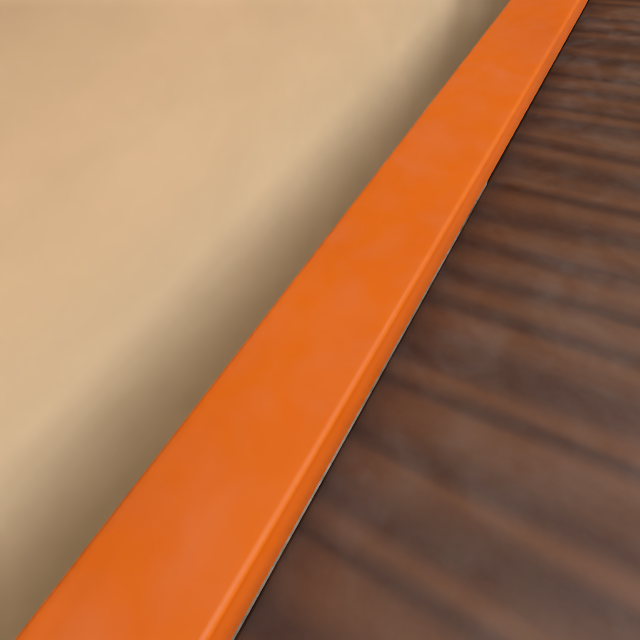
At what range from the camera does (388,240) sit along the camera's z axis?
1.243 feet

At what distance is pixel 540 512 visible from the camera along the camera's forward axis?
0.29 meters

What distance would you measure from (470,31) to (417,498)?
115.9cm

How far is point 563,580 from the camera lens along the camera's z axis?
0.883 feet

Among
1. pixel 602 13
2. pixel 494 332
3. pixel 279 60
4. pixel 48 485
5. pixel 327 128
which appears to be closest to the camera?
pixel 494 332

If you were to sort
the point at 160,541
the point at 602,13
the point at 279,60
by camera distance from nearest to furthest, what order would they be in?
the point at 160,541
the point at 279,60
the point at 602,13

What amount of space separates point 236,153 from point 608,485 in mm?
466

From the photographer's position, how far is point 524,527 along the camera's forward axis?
289 mm

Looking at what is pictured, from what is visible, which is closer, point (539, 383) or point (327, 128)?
point (539, 383)

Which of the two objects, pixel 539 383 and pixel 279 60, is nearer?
pixel 539 383

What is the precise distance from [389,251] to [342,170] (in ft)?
1.26

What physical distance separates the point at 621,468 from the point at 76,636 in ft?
1.24

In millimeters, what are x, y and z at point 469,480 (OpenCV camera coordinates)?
(115, 123, 310)

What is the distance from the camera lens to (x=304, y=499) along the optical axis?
0.30 meters

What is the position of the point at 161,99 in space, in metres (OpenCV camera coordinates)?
(-0.139, -0.193, 0.354)

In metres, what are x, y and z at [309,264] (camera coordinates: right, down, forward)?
(-0.010, -0.051, 0.373)

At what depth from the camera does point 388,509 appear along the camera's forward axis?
12.00 inches

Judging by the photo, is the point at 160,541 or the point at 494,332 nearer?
the point at 160,541

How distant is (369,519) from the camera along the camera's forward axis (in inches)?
11.91

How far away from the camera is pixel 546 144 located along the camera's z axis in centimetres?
52.8

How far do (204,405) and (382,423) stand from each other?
147 mm

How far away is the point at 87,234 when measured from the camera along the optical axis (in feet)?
1.12

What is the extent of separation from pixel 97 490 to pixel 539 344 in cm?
50.1
